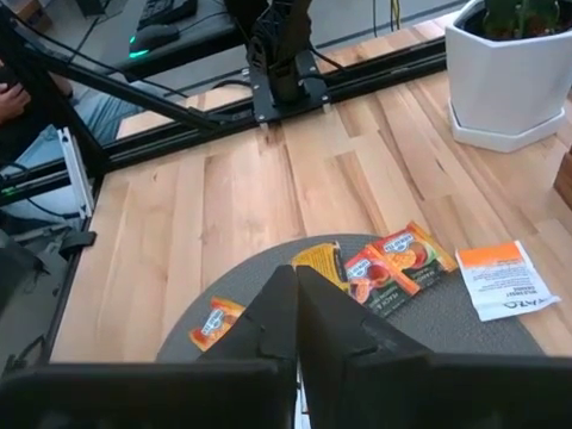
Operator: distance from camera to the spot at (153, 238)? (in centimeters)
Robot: around 53.6 cm
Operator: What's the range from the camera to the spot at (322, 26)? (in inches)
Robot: around 108.5 in
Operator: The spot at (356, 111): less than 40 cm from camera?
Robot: no
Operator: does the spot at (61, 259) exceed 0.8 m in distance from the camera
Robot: no
